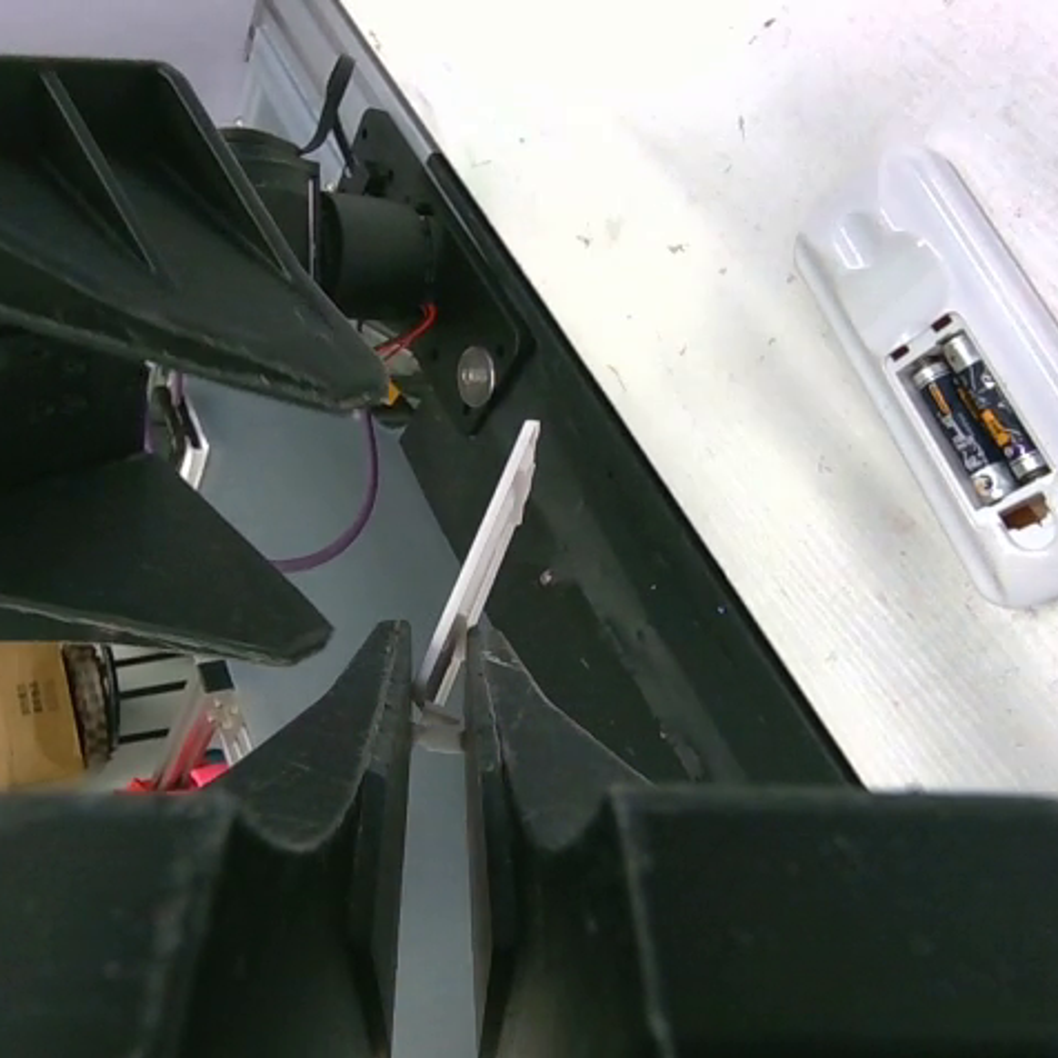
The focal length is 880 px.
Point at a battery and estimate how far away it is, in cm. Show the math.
Location: (981, 394)
Opposite edges: (949, 341), (1034, 479)
Span in pixels = √((1034 - 949)² + (479 - 341)²) = 162 px
True span ≈ 4.3 cm
Distance = focal length · true span / span in pixels = 880 · 4.3 / 162 = 23.4 cm
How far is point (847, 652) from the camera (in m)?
0.29
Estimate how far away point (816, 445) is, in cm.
29.5
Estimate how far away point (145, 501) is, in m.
0.21
